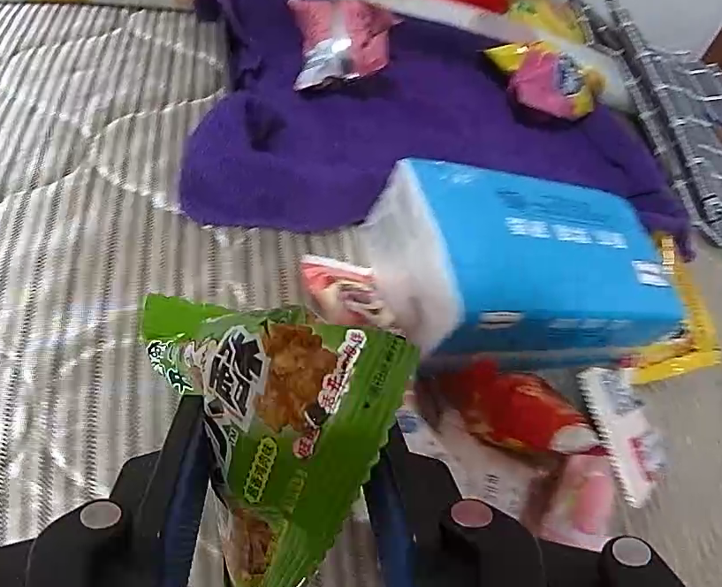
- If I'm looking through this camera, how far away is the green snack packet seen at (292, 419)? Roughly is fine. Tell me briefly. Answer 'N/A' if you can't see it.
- It's roughly 91 mm from the lens.
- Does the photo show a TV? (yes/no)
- No.
